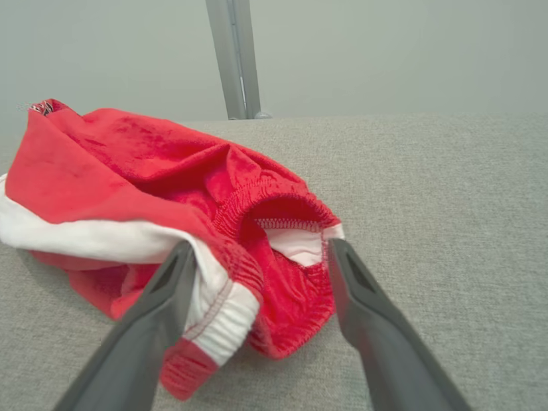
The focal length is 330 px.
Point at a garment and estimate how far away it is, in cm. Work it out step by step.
Pixel: (124, 184)
Edge pixels: (96, 306), (239, 145)
Apparent size = sqrt((239 - 96)**2 + (306 - 145)**2) = 215 px
Physical size ~ 11.6 cm
Distance from the camera = focal length * physical size / apparent size = 330 * 11.6 / 215 = 17.8 cm
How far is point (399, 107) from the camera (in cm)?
60.8
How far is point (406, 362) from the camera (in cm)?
6.6
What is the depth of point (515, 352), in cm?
14.0
